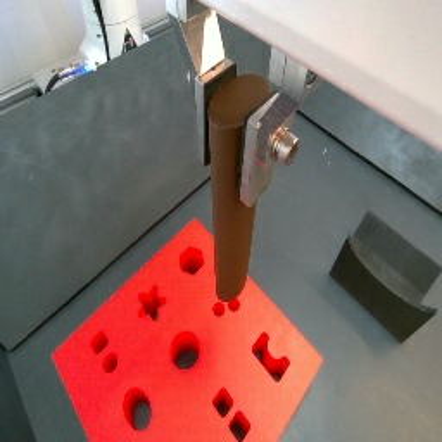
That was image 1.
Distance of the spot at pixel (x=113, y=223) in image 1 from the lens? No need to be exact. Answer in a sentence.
Along the camera's viewing axis, the spot at pixel (x=113, y=223) in image 1 is 43 cm out.

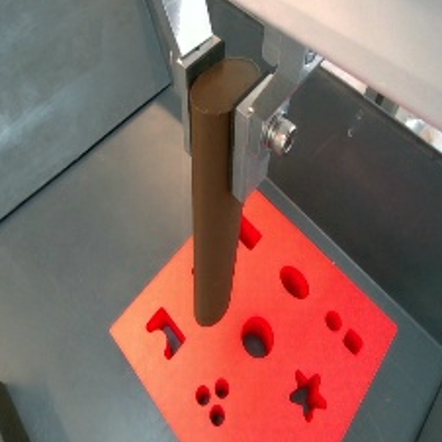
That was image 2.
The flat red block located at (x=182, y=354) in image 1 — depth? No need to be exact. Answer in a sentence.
The scene depth at the flat red block located at (x=182, y=354) in image 1 is 36 cm.

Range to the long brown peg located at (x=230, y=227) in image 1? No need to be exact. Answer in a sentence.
The camera's distance to the long brown peg located at (x=230, y=227) in image 1 comes out to 16 cm.

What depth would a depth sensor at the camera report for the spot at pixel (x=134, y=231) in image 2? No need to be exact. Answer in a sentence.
The photo places the spot at pixel (x=134, y=231) in image 2 at a depth of 45 cm.

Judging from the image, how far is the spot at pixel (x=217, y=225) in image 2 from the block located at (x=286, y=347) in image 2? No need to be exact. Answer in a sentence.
A straight line from the spot at pixel (x=217, y=225) in image 2 to the block located at (x=286, y=347) in image 2 would be 22 cm long.

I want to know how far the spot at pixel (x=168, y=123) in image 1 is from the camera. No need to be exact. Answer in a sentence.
The spot at pixel (x=168, y=123) in image 1 appears at a camera distance of 48 cm.

